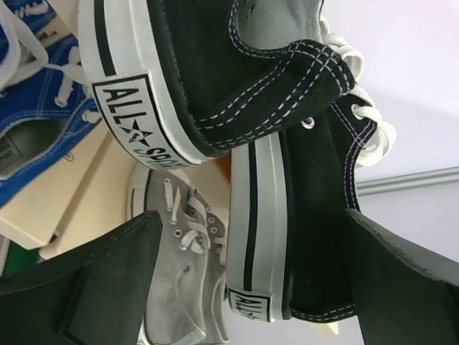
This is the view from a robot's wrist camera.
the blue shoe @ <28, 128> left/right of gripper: Left.
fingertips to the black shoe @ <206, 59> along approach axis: 9 millimetres.
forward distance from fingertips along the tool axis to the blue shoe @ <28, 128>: 105 millimetres.
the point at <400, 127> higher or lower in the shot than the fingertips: Higher.
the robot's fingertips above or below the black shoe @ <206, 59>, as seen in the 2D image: Below.
